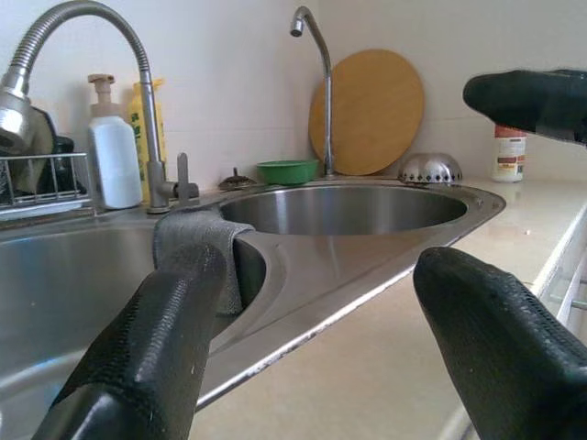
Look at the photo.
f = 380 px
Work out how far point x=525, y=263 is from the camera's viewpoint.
26.8 centimeters.
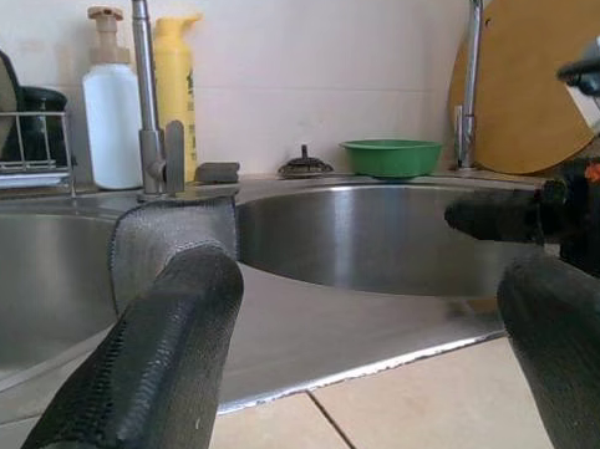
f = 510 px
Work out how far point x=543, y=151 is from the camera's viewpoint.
63.7 centimeters.
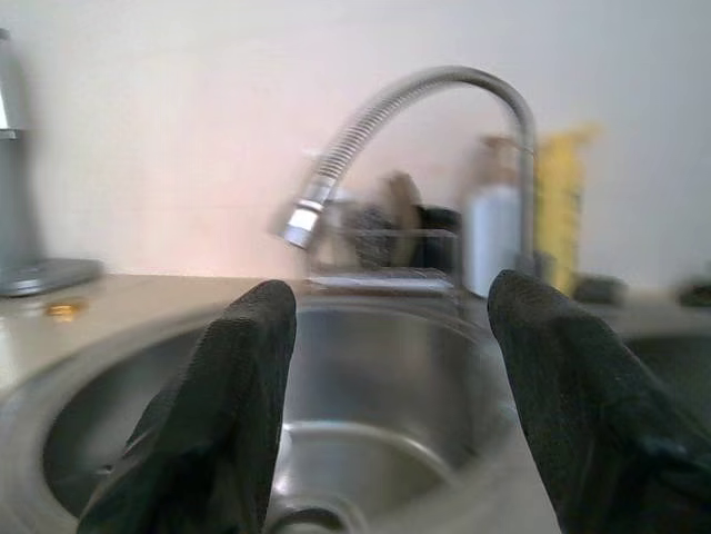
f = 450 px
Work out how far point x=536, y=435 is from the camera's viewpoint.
7.6 centimeters.
